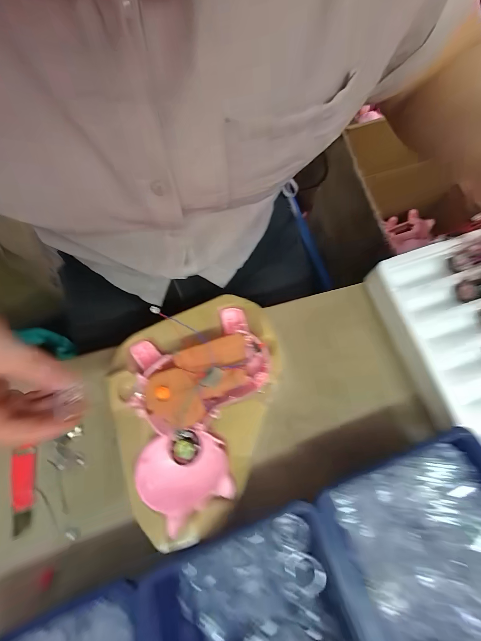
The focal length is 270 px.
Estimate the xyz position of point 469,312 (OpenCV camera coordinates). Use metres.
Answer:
(0.239, -0.009, 0.278)

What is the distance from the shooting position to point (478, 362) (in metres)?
0.272

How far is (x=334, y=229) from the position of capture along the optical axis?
59.4 cm

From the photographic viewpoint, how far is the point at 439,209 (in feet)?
2.412

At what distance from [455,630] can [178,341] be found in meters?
0.301

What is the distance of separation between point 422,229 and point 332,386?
2.390 feet

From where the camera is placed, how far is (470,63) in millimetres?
243

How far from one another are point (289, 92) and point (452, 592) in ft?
1.200

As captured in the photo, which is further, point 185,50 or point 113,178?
point 113,178

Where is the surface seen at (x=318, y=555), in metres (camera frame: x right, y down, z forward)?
(0.061, 0.185, 0.210)

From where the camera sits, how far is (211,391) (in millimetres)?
219

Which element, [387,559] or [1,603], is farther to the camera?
[1,603]

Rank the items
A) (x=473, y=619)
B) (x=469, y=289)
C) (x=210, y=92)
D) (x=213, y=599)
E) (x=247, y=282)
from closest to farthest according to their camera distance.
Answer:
(x=210, y=92) → (x=473, y=619) → (x=213, y=599) → (x=469, y=289) → (x=247, y=282)

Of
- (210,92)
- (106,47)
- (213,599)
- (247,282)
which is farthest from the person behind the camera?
(247,282)

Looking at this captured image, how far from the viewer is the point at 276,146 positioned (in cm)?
19.2

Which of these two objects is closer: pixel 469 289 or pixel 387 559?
pixel 387 559

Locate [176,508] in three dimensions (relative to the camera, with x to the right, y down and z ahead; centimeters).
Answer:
(-5.2, 15.2, 21.5)

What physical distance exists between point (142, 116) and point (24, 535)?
1.204 feet

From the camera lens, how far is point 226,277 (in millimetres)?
350

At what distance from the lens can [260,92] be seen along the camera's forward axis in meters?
0.168

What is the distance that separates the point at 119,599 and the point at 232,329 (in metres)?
0.237

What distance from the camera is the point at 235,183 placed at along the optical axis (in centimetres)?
21.5

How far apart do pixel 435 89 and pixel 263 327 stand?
0.296 meters
